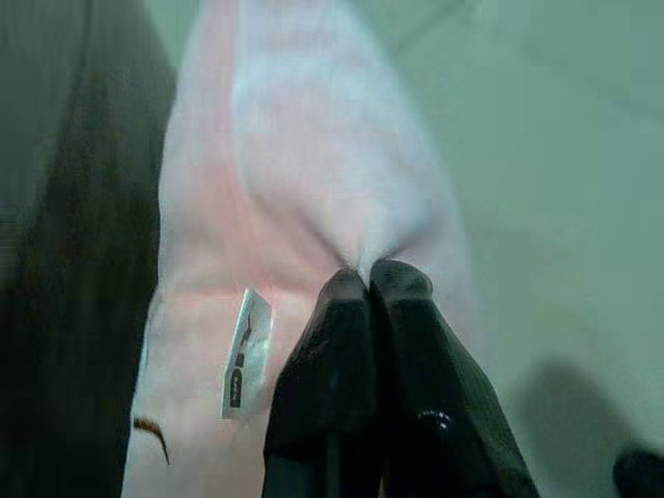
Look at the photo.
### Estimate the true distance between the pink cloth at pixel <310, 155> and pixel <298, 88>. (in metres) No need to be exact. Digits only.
0.03

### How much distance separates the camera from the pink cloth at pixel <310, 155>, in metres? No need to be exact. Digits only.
0.12

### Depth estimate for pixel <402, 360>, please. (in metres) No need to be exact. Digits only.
0.07

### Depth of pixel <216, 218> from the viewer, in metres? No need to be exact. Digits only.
0.14

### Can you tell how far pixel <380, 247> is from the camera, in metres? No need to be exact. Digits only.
0.10

